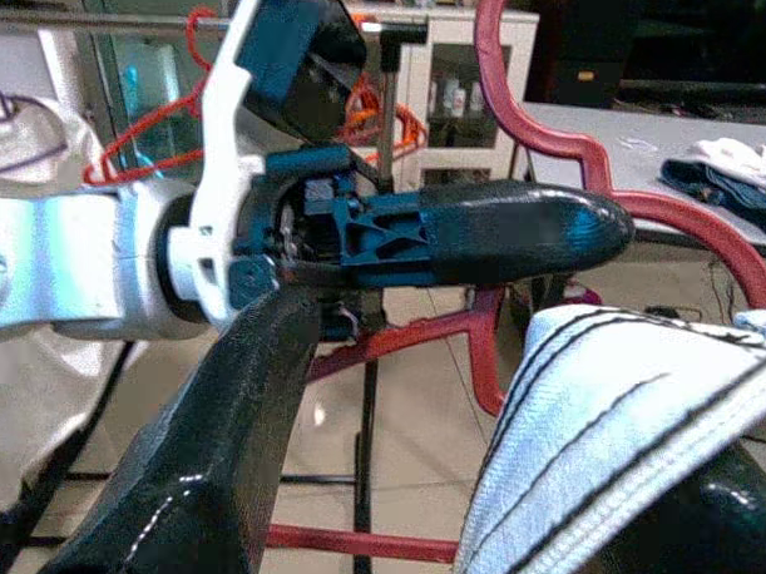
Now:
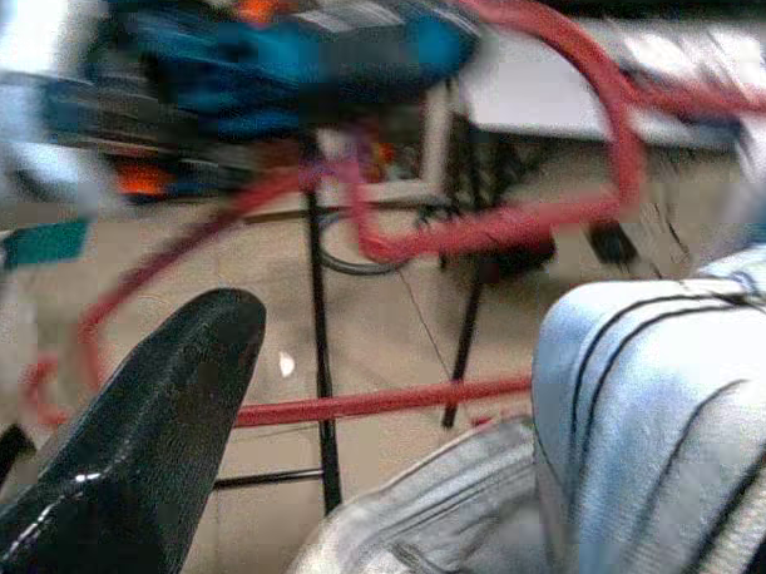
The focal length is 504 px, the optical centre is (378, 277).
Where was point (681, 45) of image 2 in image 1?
[762, 154]
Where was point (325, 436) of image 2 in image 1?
[356, 502]
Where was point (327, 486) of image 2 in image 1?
[354, 557]
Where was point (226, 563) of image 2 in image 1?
out of view
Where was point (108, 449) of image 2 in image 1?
on the gripper
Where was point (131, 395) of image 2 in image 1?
on the gripper
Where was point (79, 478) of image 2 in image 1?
on the gripper
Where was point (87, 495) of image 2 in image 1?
on the gripper
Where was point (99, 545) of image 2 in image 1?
on the gripper
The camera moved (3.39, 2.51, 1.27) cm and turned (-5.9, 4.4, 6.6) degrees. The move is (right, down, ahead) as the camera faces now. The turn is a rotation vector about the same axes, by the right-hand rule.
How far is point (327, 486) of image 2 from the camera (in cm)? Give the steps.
In image 1: (354, 557)
Lens distortion: small
With the camera's turn undone = (354, 557) rotated by (5.9, -4.4, -6.6) degrees = (345, 497)
Parallax in x = 345 - 327 = 18 px
Pixels from centre = 345 - 378 = -33 px
Depth = (focal length · move right - pixels from centre · move ahead) / parallax = (504 · 3.39 - (-33) · 1.27) / 18 = (1708.56 - (-41.91)) / 18 = 1750.47 / 18 = 97.2 cm
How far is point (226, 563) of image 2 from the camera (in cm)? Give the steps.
In image 1: out of view, so can't triangulate
Estimated depth ≈ 87.9 cm
